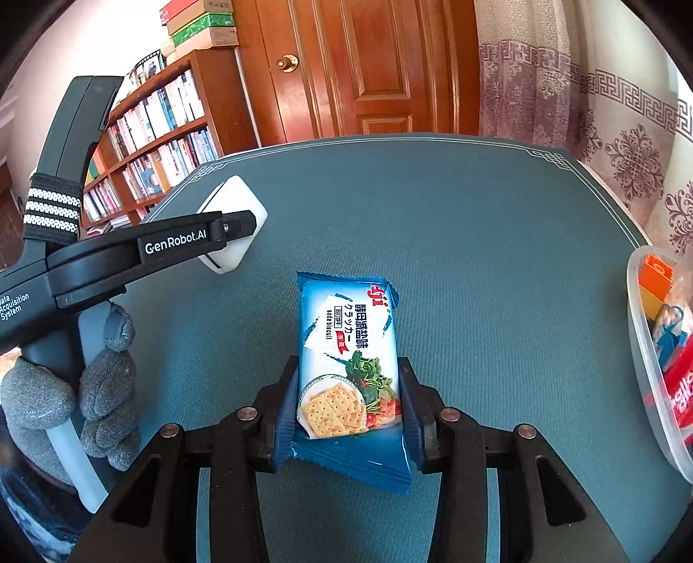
Q1. How far from the camera would you say pixel (x=293, y=466) is? Round it.
A1. 11 centimeters

Q2. From the camera, how far is pixel (x=558, y=173)? Round it.
A2. 27 centimeters

Q3. Can you tell how far pixel (x=376, y=477) is from the camera? Round it.
A3. 8 centimeters

